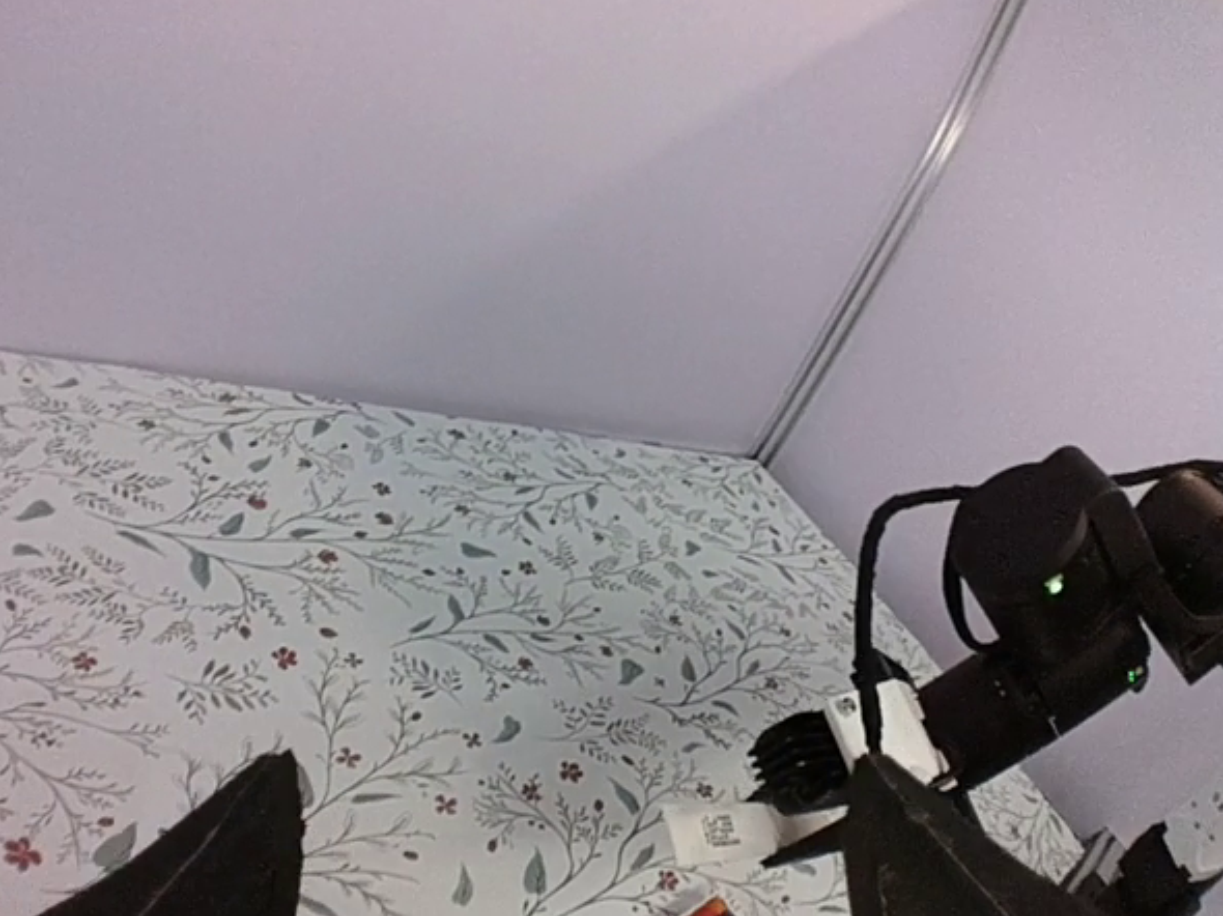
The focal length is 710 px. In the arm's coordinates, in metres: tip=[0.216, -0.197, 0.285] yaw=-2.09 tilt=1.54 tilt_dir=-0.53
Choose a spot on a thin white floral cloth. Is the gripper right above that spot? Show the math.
Thin white floral cloth: at (510, 637)
Where the gripper would land: below the image
Offset right in the image ≈ 0.073 m
Offset up in the image ≈ 0.330 m
Image right, in the arm's axes = (cos(yaw), sin(yaw)) = (cos(-2.09), sin(-2.09)) = (-0.496, -0.868)
Image up, in the arm's axes = (-sin(yaw), cos(yaw)) = (0.868, -0.496)
Move = offset right · image right + offset up · image up = 0.073 · (-0.496, -0.868) + 0.330 · (0.868, -0.496) = (0.250, -0.227) m
Target = tip + move = (0.216, -0.197) + (0.250, -0.227) = (0.466, -0.424) m
Distance to move = √(0.250² + (-0.227)²) = 0.338 m
Lined up (within 0.02 m)? 0.338 ≥ 0.02, so no
